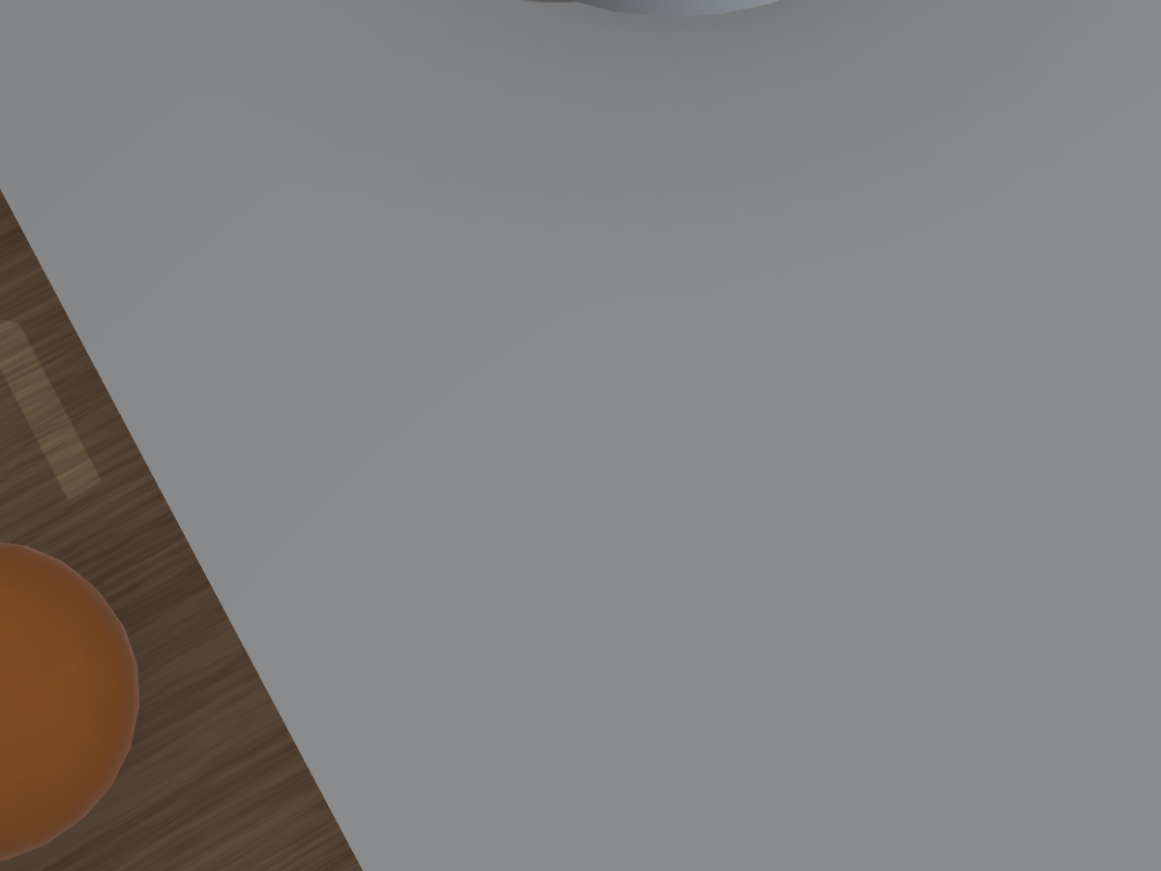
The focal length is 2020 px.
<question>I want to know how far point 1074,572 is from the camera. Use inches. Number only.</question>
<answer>9.7</answer>
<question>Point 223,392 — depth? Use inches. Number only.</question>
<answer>9.9</answer>
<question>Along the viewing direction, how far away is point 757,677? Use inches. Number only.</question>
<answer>9.5</answer>
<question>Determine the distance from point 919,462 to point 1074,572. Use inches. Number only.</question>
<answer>0.9</answer>
